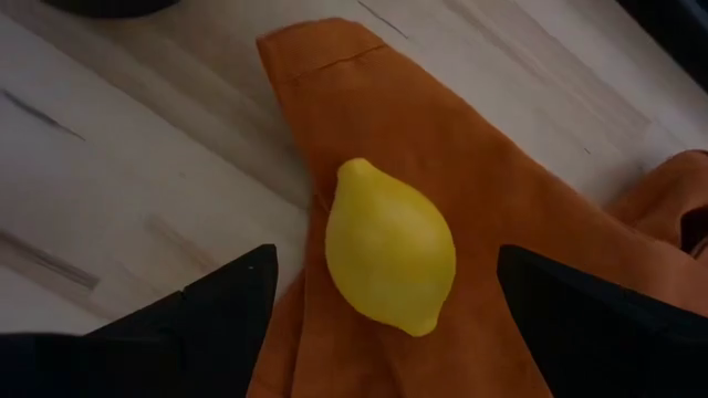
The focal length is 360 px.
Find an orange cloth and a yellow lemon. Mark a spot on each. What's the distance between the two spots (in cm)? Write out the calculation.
Orange cloth: pixel (486, 144), depth ~ 13.7 cm
Yellow lemon: pixel (389, 245), depth ~ 11.1 cm
Offset across the image ~ 5.3 cm
Depth offset = 13.7 - 11.1 = 2.6 cm
Distance = sqrt(offset across the image**2 + depth offset**2) = sqrt(5.3**2 + 2.6**2) = 5.9 cm
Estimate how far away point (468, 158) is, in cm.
13.6
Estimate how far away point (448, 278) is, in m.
0.12
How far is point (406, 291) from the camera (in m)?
0.11
